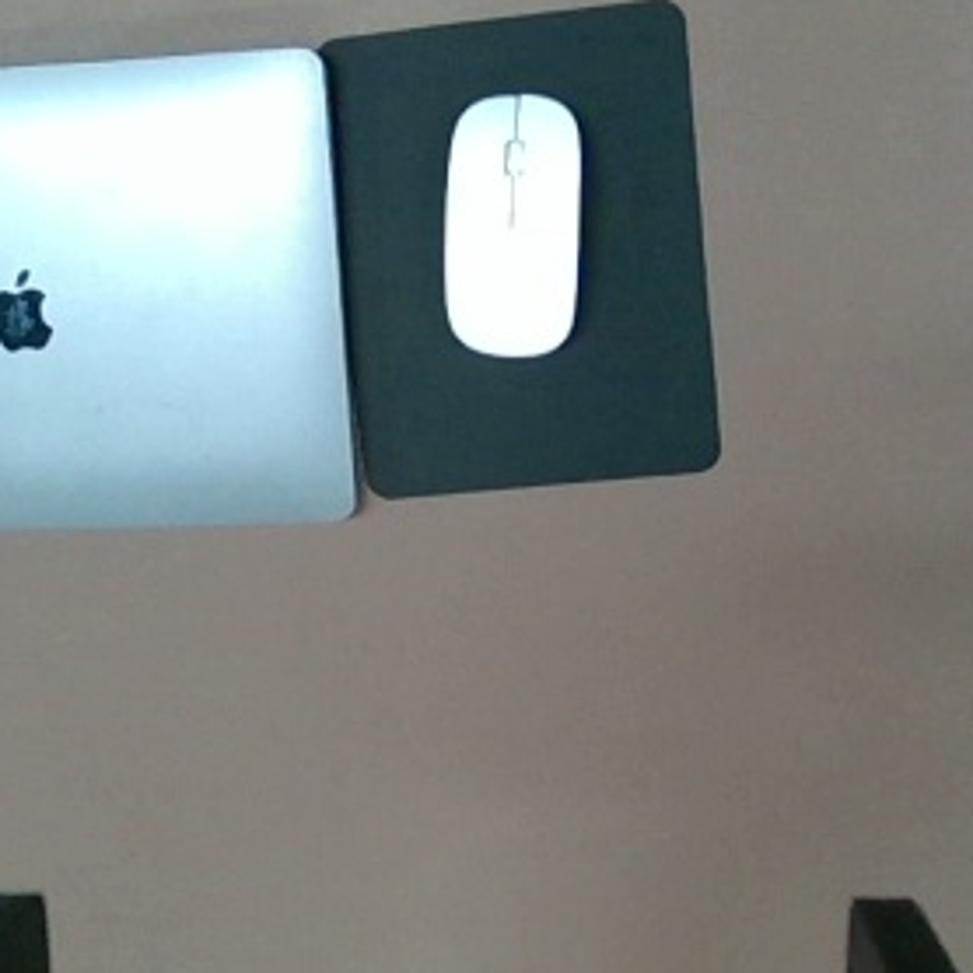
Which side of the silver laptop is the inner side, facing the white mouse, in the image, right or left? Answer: right
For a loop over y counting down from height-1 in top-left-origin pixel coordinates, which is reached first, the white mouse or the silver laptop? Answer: the silver laptop
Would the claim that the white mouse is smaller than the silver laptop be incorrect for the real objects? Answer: no
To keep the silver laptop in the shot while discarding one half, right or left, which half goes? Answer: right
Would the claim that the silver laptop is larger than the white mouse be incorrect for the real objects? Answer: no
